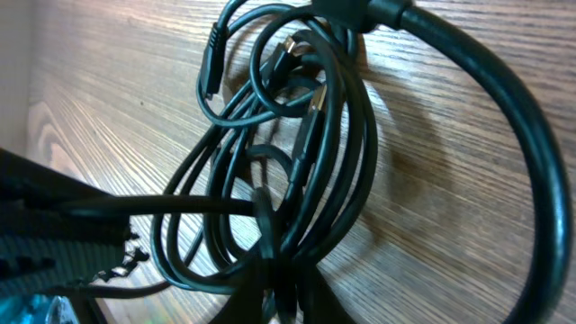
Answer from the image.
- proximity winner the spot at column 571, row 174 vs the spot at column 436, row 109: the spot at column 571, row 174
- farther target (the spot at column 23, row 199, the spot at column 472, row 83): the spot at column 472, row 83
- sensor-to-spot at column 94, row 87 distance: 36.8 cm
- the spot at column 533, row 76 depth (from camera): 10.1 cm
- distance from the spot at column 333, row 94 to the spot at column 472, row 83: 5.8 cm
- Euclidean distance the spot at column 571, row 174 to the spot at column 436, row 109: 4.8 cm
